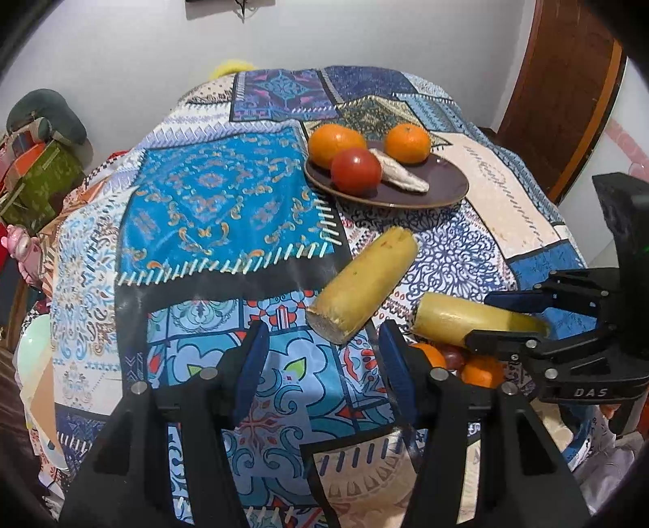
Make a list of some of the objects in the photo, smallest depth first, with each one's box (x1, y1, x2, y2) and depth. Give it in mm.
1. orange fruit: [410, 342, 447, 369]; 139 mm
2. red tomato: [331, 148, 382, 195]; 214 mm
3. orange fruit: [308, 123, 367, 169]; 241 mm
4. white dried fish piece: [370, 148, 430, 193]; 244 mm
5. brown oval plate: [304, 141, 469, 209]; 256 mm
6. orange fruit: [384, 123, 431, 164]; 281 mm

